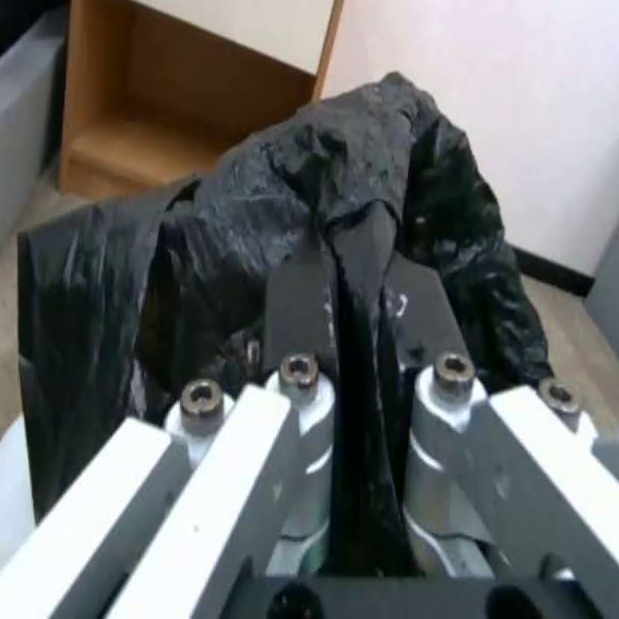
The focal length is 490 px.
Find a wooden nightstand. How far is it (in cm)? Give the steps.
Location: (205, 12)
Endpoints: (69, 41), (329, 58)
Apparent size = √((329 - 69)² + (58 - 41)²) = 261 px
True size ≈ 40.9 cm
Distance = focal length · true size / apparent size = 490 · 40.9 / 261 = 76.8 cm
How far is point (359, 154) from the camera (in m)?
0.139
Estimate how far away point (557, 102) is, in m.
1.136
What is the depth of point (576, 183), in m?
1.202
